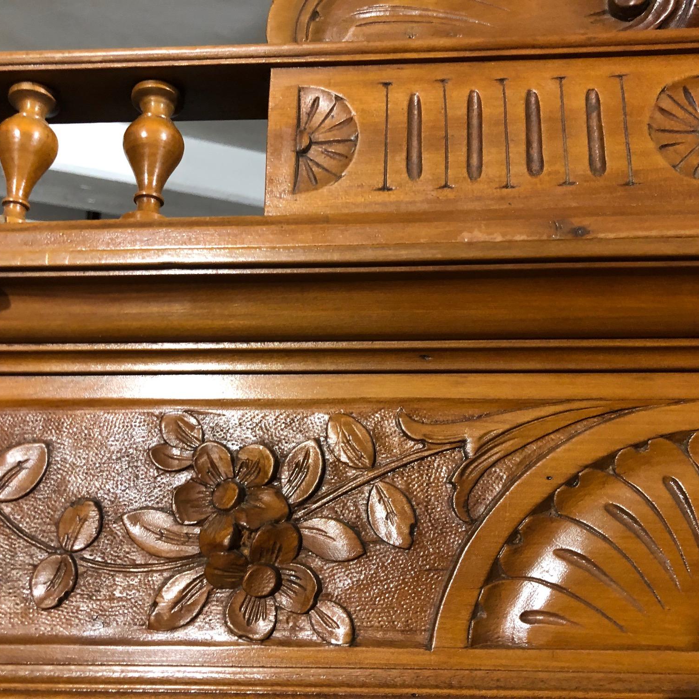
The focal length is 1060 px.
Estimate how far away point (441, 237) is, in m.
0.46
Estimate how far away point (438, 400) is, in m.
0.48
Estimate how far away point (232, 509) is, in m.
0.47
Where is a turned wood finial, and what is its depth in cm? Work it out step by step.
Pixel: (25, 147)
Edges: (12, 222), (36, 84)
Apparent span = sqrt((36 - 12)**2 + (222 - 84)**2) = 140 px
Real span ~ 6.8 cm
Distance = focal length * real span / apparent span = 1060 * 6.8 / 140 = 51.5 cm
